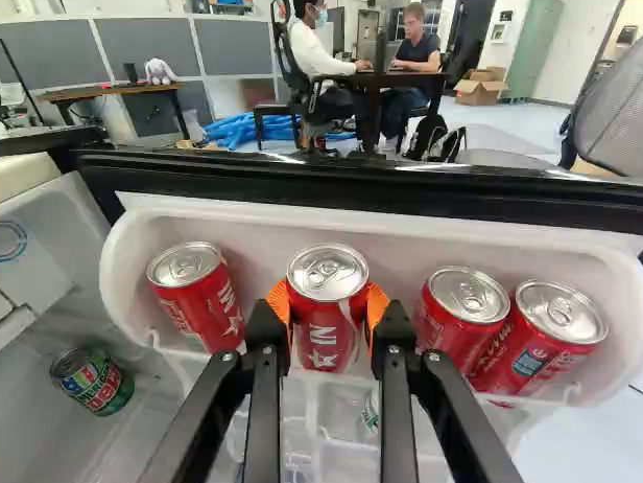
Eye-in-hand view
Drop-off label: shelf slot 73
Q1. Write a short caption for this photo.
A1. Robot gripper at a fridge door shelf

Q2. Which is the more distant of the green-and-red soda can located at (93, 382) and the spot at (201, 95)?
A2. The spot at (201, 95)

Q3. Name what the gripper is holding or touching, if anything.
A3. A red soda can

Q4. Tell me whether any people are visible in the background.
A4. Yes, there are people in the background.

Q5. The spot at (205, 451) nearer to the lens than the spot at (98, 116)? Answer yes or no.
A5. Yes

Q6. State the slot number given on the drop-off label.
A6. The drop-off label gives slot 73.

